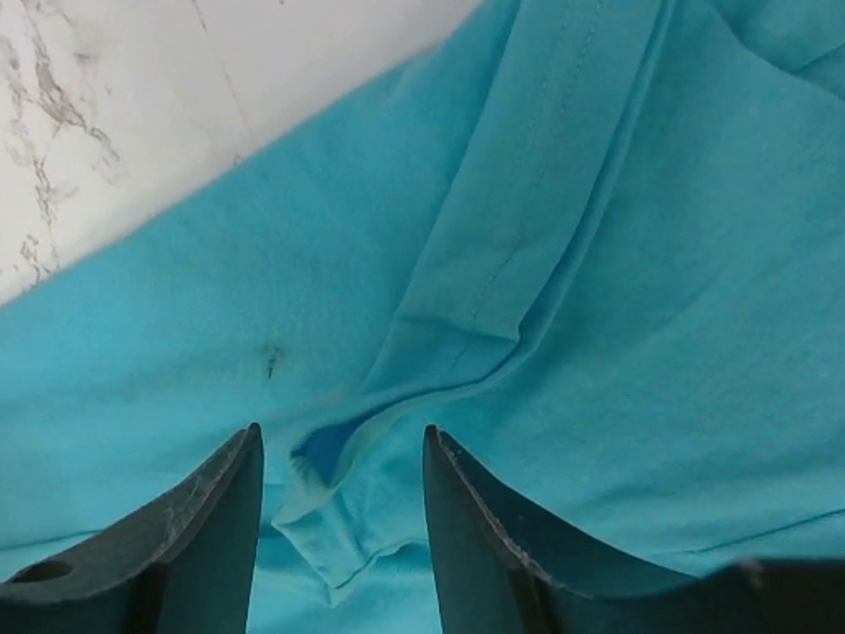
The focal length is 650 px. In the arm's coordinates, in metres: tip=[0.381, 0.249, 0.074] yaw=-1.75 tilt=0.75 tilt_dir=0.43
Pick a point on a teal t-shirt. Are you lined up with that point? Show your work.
Teal t-shirt: pixel (579, 243)
Spot straight below the gripper: (408, 393)
Offset right in the image ≈ 0.041 m
Offset up in the image ≈ 0.043 m
Image right, in the arm's axes = (cos(yaw), sin(yaw)) = (cos(-1.75), sin(-1.75)) = (-0.178, -0.984)
Image up, in the arm's axes = (-sin(yaw), cos(yaw)) = (0.984, -0.178)
Move = offset right * image right + offset up * image up = 0.041 * (-0.178, -0.984) + 0.043 * (0.984, -0.178) = (0.035, -0.048) m
Target = tip + move = (0.381, 0.249) + (0.035, -0.048) = (0.416, 0.201) m
Distance to move = sqrt(0.035^2 + (-0.048)^2) = 0.059 m
Lined up (within 0.02 m)? 0.059 >= 0.02, so no
